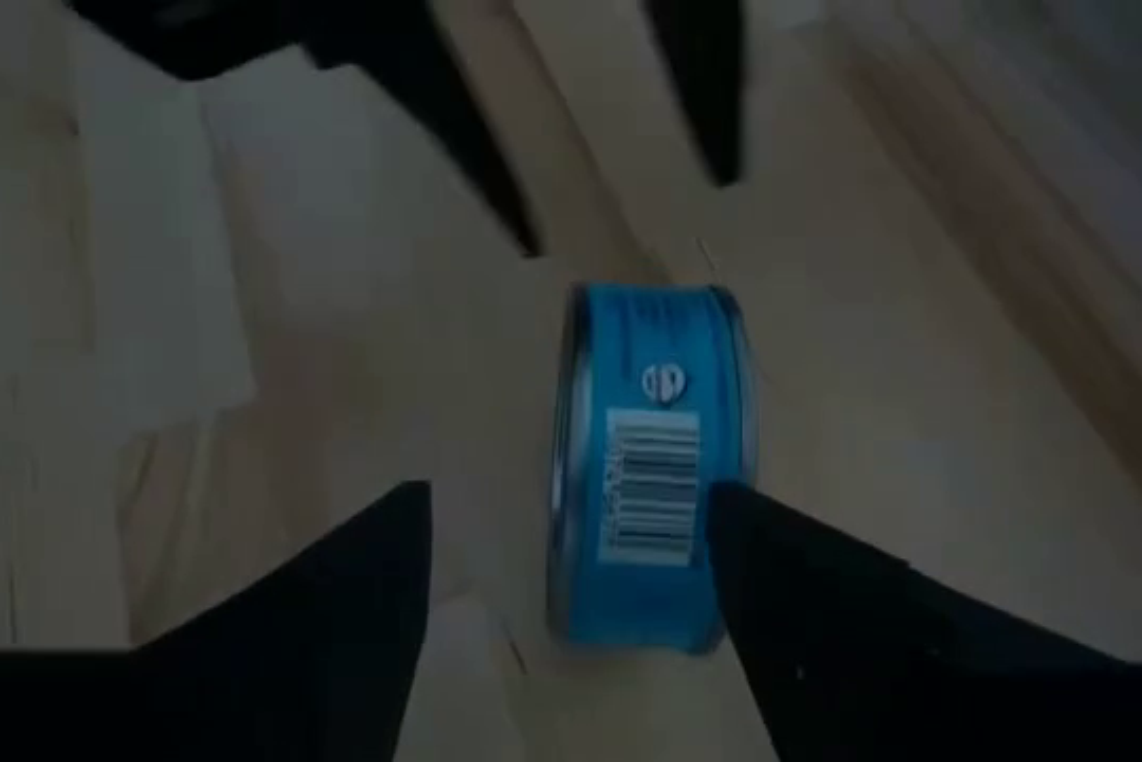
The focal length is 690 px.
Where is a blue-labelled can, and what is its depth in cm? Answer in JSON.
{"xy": [654, 420], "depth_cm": 12.6}
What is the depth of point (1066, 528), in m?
0.202
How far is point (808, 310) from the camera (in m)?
0.233
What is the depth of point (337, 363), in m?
0.221
